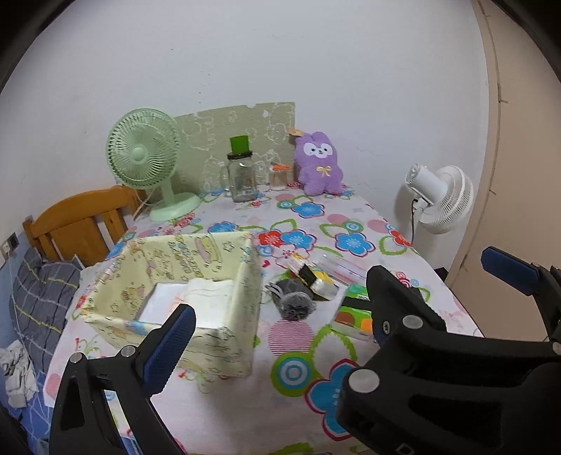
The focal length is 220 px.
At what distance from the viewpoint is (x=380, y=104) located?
0.608 m

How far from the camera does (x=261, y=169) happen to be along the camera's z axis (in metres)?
0.704

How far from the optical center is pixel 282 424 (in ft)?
0.526

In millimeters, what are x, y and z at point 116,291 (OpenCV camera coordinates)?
(-226, 64, 225)

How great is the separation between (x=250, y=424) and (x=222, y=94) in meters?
0.775

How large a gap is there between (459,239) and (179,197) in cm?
154.6

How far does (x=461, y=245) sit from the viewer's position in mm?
1000

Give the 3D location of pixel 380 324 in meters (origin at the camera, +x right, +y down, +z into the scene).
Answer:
(0.040, 0.033, 0.078)

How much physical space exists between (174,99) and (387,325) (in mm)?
773

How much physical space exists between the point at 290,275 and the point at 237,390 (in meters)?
0.200

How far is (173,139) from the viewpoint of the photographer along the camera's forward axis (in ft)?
1.394

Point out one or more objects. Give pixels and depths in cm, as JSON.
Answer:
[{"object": "pale yellow fabric box", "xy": [196, 265], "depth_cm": 29.7}]

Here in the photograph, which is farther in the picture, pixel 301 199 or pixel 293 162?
pixel 293 162

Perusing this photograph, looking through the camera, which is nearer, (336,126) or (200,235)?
(200,235)

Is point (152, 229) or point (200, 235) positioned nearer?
point (200, 235)

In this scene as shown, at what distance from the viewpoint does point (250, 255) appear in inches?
9.83

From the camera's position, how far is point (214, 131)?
606mm

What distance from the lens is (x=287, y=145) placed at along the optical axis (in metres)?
0.671
